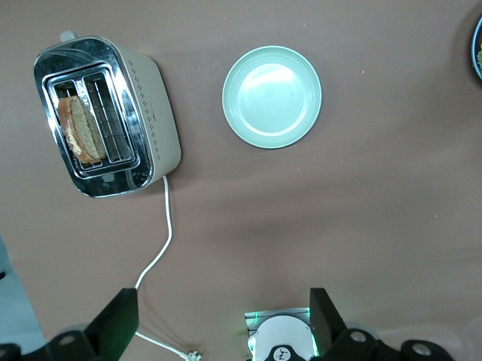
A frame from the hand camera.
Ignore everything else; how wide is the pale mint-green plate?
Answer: The pale mint-green plate: about 19.9 cm.
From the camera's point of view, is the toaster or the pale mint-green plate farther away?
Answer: The pale mint-green plate is deeper.
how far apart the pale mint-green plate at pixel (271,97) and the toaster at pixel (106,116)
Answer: Roughly 31.4 cm.
